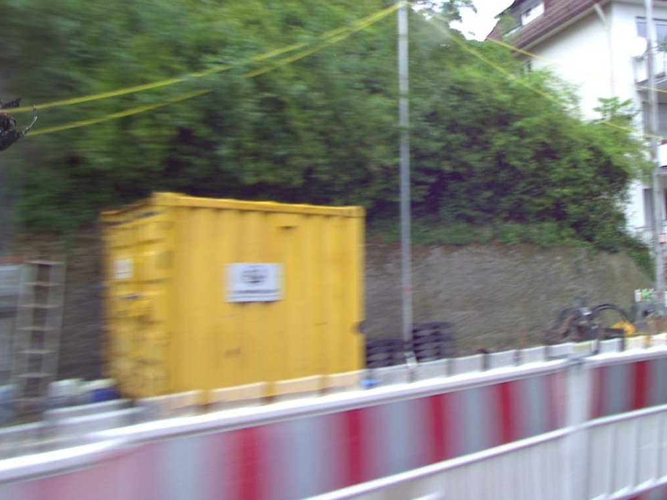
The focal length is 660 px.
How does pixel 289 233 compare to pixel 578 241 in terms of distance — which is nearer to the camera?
pixel 289 233

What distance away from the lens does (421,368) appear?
34.9 feet

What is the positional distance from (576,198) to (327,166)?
6576 millimetres

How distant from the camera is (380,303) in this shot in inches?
443

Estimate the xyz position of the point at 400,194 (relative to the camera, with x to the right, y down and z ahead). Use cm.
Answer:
(120, -96, 1163)

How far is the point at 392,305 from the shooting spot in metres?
11.4

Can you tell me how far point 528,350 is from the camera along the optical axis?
1242cm

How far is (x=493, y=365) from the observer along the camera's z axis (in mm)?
9784

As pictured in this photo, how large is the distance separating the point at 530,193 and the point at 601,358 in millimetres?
4281

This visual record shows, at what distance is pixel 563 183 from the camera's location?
1349 centimetres

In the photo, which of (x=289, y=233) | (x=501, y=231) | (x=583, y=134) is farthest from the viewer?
(x=583, y=134)

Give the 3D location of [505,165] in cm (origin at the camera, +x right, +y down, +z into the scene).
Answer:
(349, -166, 1298)

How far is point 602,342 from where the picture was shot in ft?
34.6

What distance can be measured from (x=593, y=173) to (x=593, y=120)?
4.68ft

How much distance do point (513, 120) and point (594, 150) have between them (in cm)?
233

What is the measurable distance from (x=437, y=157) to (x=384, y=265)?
222 cm

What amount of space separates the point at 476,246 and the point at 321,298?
5.53 meters

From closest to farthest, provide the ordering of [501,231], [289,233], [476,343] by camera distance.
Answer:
[289,233], [476,343], [501,231]

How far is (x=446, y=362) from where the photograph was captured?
10876 millimetres

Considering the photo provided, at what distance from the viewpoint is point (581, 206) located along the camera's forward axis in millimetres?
13598

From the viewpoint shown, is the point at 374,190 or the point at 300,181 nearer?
the point at 374,190

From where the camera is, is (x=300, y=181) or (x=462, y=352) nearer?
(x=462, y=352)

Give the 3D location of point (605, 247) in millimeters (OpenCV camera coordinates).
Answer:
(6004, -45, 13946)
